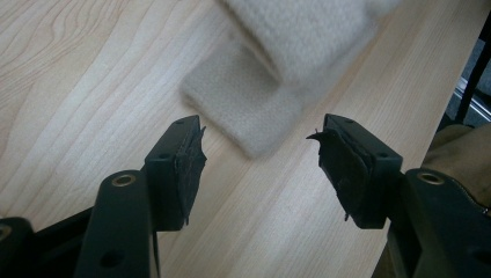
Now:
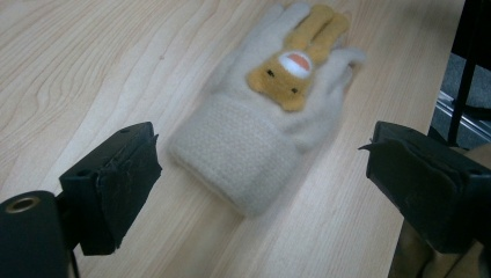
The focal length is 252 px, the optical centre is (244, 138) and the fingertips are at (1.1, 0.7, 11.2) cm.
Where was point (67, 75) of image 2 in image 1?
[83, 8]
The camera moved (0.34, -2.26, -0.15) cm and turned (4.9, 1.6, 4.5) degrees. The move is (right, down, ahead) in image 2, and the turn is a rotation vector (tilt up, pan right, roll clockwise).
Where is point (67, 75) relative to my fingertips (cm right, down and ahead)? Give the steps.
In image 1: (83, 8)
Lens distortion: small
Corrected for the turn = (83, 8) rotated by (-4.9, -1.6, -4.5) degrees = (70, 45)
Shift in y = 45 − 75 = -30 px
Pixels from centre = 45 − 138 = -93 px
Depth = (focal length × move down − pixels from centre × move ahead) / shift = (252 × (-2.26) − (-93) × (-0.15)) / (-30) = (-569.52 − 13.95) / (-30) = -583.47 / (-30) = 19.4 cm
Right of the camera ≈ -13.8 cm
Down from the camera ≈ -4.9 cm
Offset = (right, down, depth) − fingertips = (-13.8, -4.9, 19.4) − (1.1, 0.7, 11.2) = (-14.9, -5.6, 8.2) cm
Between the fingers? no
